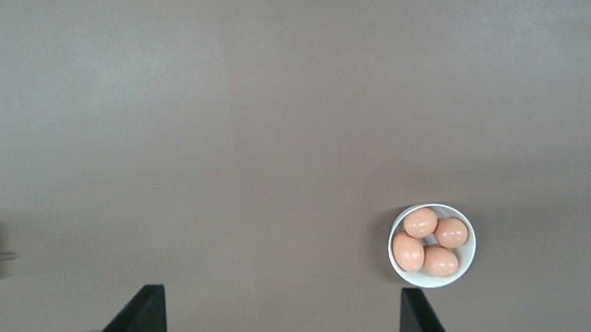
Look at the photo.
1. What distance is the bowl from the camera at?
55 centimeters.
2. Could you work out the distance between the smooth tan egg at pixel (408, 251) and the bowl at pixel (419, 278)?
4 centimeters.
3. open gripper how much for the smooth tan egg at pixel (408, 251)?
4 centimeters.
